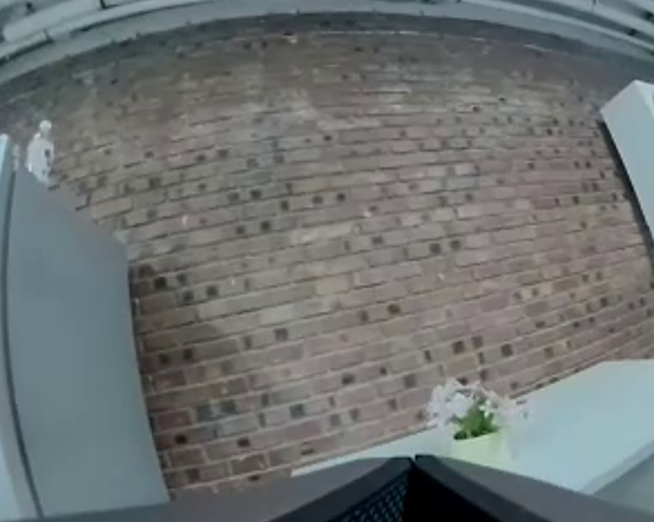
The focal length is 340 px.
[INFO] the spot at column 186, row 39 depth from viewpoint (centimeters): 135
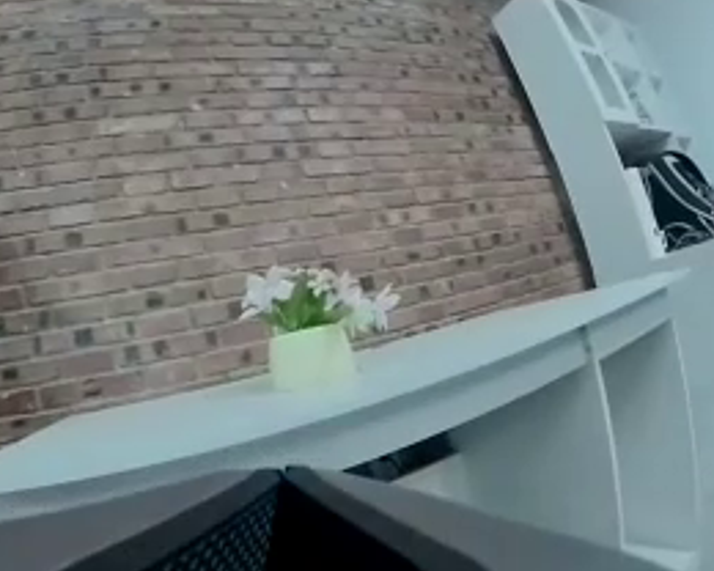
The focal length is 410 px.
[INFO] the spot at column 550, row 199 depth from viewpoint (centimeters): 153
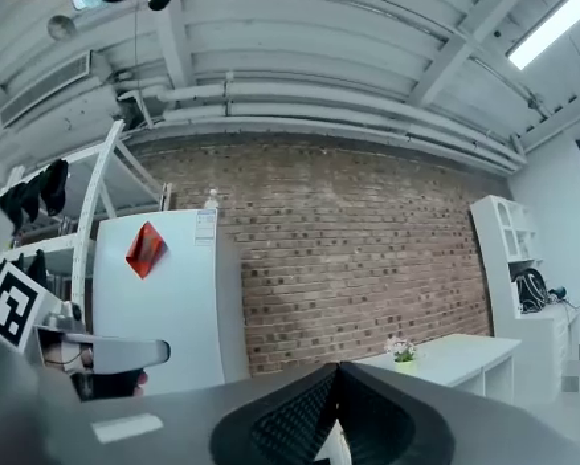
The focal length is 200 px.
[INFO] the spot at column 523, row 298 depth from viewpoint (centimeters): 95
